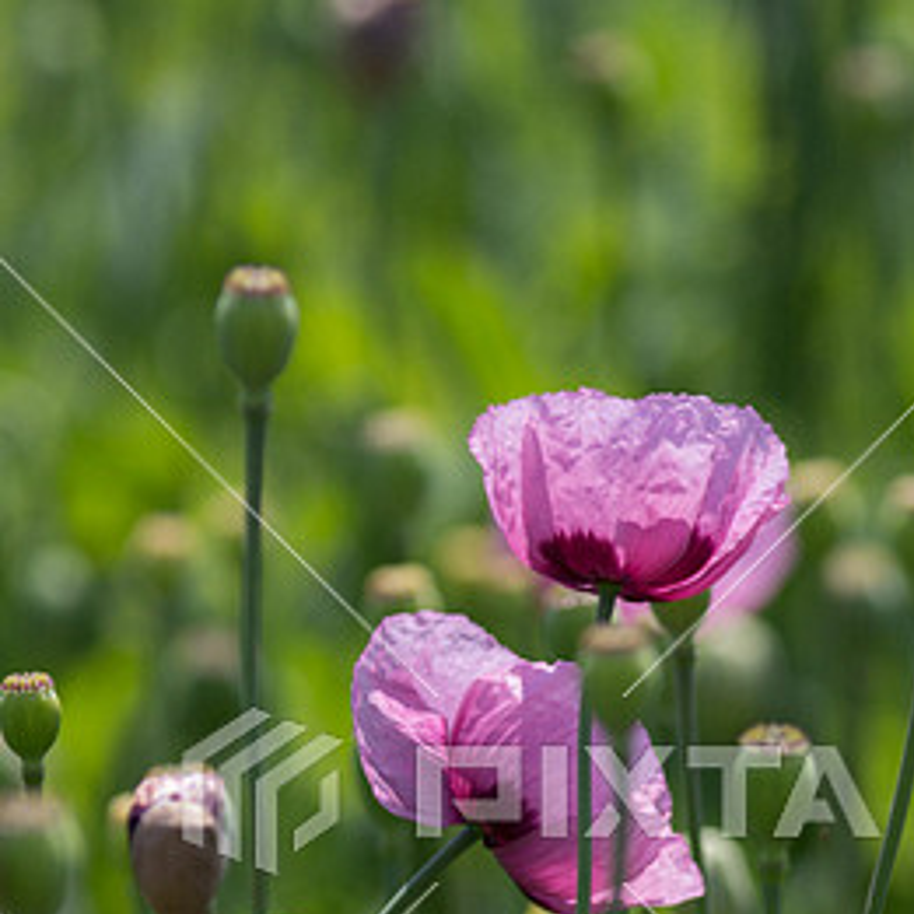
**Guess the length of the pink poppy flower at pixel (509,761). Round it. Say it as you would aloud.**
Four inches.

